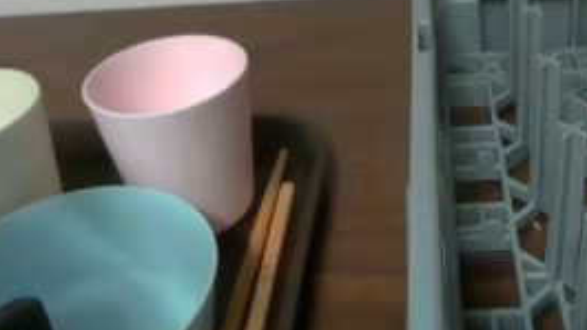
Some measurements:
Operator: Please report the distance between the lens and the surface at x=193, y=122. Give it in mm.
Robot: 338mm
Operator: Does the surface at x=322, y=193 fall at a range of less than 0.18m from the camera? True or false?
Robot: False
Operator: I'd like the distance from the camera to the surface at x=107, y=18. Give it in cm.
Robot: 64.4cm
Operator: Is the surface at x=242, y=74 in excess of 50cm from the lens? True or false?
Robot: False
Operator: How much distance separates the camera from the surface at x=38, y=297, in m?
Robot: 0.346m
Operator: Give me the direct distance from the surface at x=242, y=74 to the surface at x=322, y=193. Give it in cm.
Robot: 8.7cm
